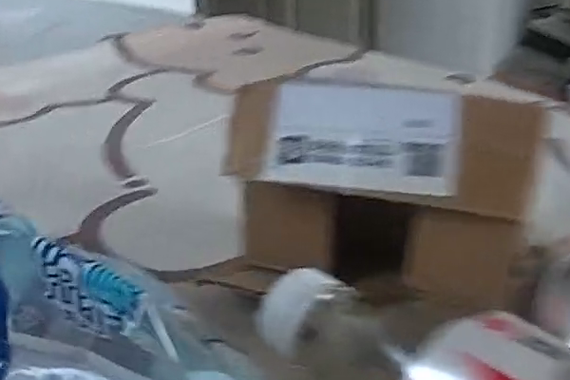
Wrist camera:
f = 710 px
Operator: Is the claim 'the brown cardboard box at [453, 237] is not on the right side of the photo' correct?
Robot: No.
Operator: I want a half-size crop that includes the part of the brown cardboard box at [453, 237]. Which half do I discard, left or right?
Robot: Left.
